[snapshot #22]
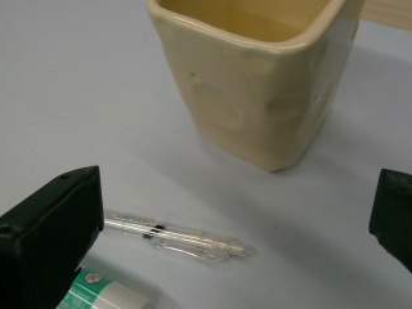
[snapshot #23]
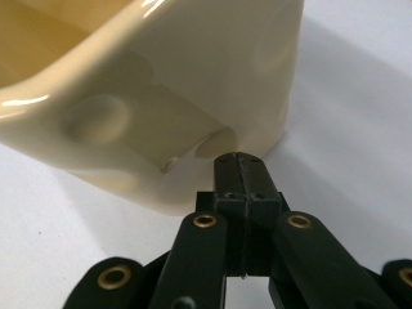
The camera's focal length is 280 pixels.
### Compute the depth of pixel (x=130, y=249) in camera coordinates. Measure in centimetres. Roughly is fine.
14

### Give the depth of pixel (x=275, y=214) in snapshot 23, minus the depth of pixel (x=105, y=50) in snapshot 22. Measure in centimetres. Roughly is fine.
-20

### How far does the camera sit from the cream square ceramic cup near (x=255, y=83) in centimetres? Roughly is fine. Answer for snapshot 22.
12

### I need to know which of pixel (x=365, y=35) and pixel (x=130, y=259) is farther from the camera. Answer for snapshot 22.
pixel (x=365, y=35)

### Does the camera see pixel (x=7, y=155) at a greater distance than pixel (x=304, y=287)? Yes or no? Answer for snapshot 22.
yes

